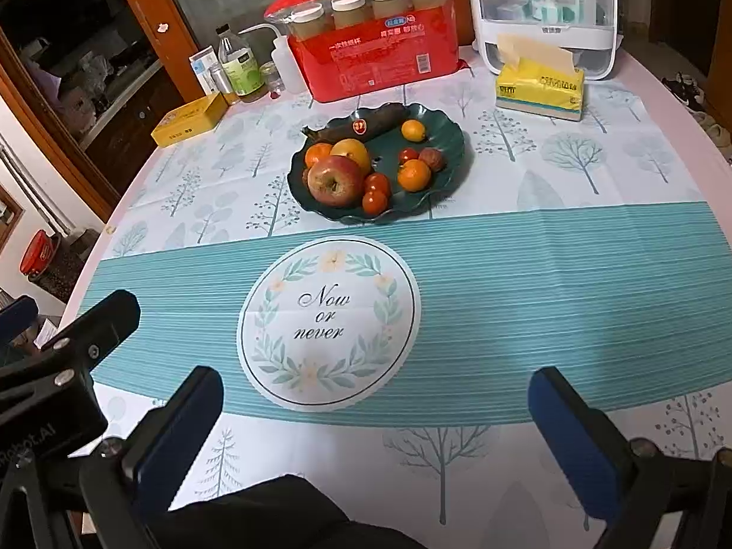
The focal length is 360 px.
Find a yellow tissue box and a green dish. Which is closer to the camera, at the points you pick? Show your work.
Yellow tissue box: at (201, 115), depth ≈ 68.2 cm
Green dish: at (382, 136), depth ≈ 51.4 cm
Comparison: 51.4 < 68.2
Answer: green dish
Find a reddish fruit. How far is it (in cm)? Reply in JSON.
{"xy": [375, 201], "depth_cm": 40.4}
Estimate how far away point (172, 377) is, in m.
0.367
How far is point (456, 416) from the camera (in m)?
0.281
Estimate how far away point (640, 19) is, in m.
1.808
